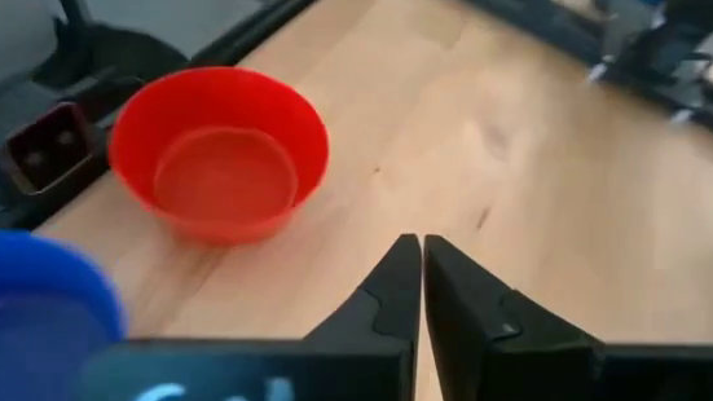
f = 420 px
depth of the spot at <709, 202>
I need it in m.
0.402
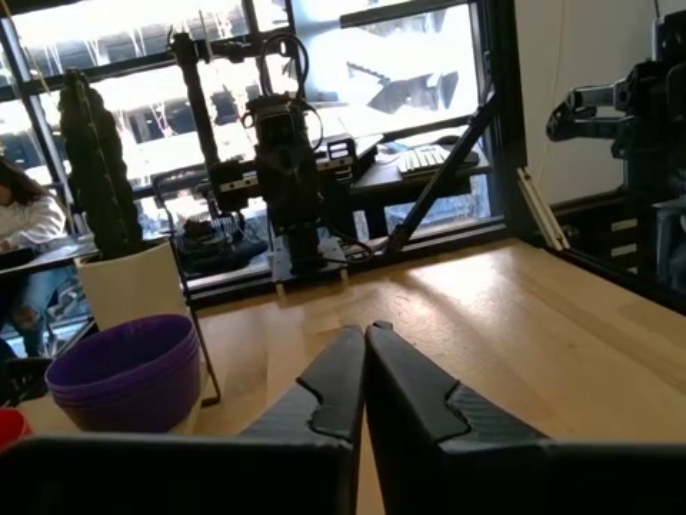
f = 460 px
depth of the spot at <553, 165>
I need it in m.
0.816
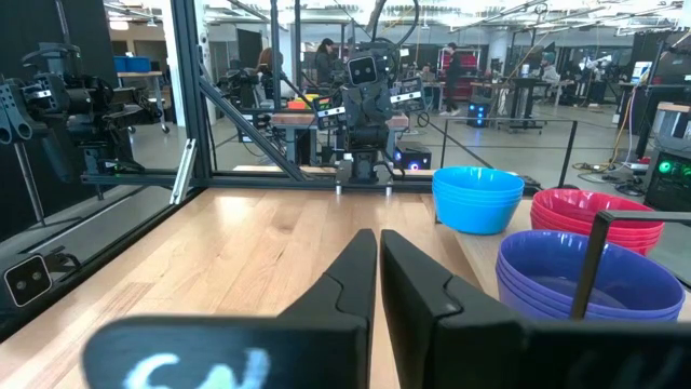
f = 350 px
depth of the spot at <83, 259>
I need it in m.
0.485
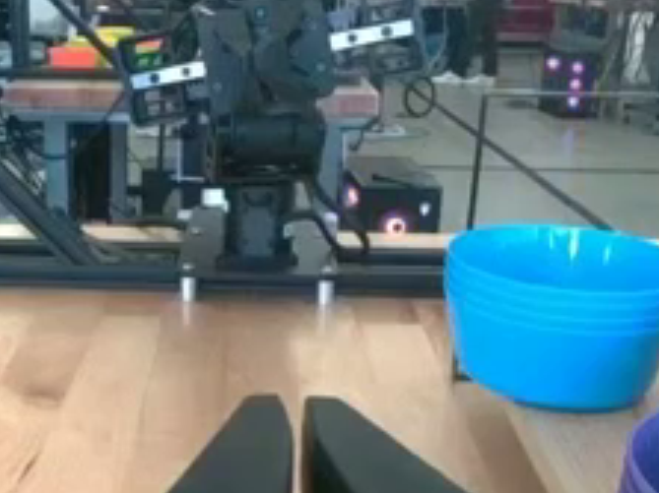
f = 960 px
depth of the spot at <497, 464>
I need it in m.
0.518
